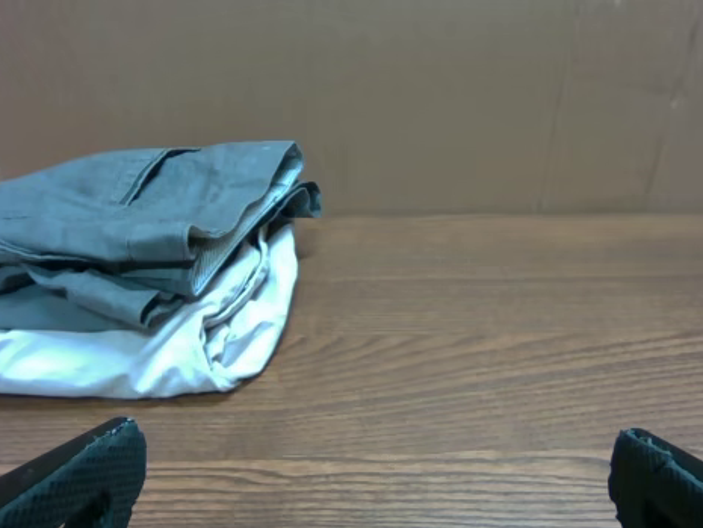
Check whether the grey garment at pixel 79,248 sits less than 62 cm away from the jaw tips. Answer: Yes.
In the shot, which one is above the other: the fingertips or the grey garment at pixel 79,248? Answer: The grey garment at pixel 79,248.
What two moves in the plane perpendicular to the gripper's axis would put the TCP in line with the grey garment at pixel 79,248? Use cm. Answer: 18.5 cm to the left, then 4.6 cm down.
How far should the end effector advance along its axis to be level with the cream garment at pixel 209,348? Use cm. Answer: Approx. 21.4 cm.
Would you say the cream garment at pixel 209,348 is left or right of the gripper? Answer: Left.
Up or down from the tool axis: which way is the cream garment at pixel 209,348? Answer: Down.
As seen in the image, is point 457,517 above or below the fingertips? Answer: Below.
